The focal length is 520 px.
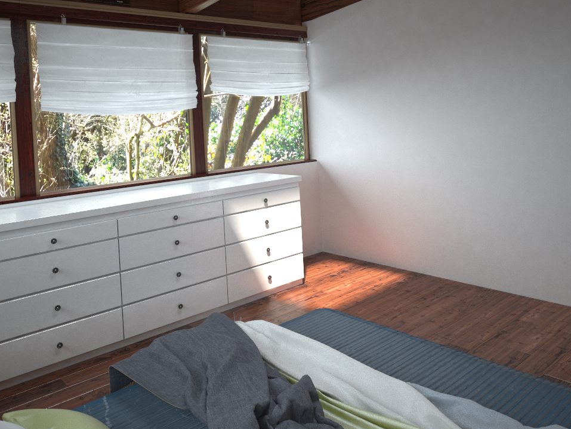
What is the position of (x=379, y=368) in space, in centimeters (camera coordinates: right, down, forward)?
(39, 63, 231)

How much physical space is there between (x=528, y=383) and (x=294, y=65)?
140 inches

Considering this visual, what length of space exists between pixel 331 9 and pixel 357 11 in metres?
0.38

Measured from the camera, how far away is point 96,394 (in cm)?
288

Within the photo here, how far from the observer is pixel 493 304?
148 inches

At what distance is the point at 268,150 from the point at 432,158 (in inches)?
60.4

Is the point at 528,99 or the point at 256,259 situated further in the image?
the point at 256,259

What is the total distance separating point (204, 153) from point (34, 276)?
1.81m

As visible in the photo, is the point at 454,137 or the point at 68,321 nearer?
the point at 68,321

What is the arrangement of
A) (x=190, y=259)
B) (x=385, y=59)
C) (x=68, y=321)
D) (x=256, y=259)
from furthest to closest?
(x=385, y=59)
(x=256, y=259)
(x=190, y=259)
(x=68, y=321)

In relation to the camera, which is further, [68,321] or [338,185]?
[338,185]

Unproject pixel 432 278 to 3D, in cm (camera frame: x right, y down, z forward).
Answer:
(119, 50, 436)

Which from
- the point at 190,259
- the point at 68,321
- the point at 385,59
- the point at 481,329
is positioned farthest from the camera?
the point at 385,59

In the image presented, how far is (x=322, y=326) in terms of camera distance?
9.08 ft

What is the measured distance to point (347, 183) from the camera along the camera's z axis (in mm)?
4937

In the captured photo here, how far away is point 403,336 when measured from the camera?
103 inches

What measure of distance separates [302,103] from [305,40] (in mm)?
639

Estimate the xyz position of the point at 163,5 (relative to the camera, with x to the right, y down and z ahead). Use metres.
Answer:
(-1.01, -1.70, 4.06)

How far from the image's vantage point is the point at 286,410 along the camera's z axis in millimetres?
1688

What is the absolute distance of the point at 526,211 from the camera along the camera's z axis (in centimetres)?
371

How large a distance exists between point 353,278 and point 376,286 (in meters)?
0.28

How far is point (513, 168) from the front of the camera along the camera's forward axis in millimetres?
3717

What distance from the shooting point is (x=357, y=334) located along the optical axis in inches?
104
